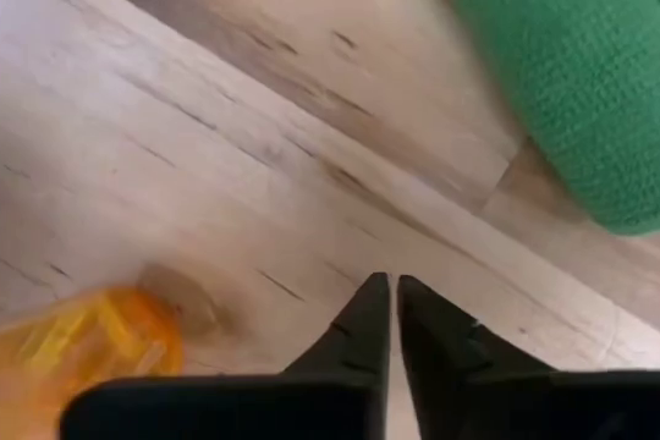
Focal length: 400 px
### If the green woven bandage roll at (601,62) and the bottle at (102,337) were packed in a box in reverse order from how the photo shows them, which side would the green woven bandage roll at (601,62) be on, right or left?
left

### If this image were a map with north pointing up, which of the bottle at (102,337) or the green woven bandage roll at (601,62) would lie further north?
the green woven bandage roll

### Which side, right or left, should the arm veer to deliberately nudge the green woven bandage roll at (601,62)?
right

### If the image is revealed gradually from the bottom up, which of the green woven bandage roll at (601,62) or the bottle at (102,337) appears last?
the green woven bandage roll

